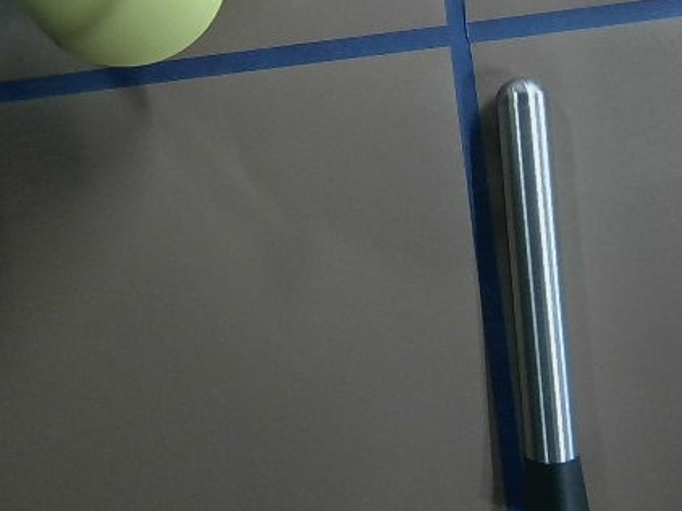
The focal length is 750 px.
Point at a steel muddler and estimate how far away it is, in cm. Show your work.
Position in the image: (534, 299)
Edge pixels: (508, 313), (562, 308)
Span in pixels = √((562 − 508)² + (313 − 308)²) = 54 px
Actual span ≈ 2.6 cm
Distance from the camera = focal length × actual span / span in pixels = 750 × 2.6 / 54 = 36.1 cm
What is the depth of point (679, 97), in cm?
35.3
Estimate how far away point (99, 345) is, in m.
0.356
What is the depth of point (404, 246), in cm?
35.5
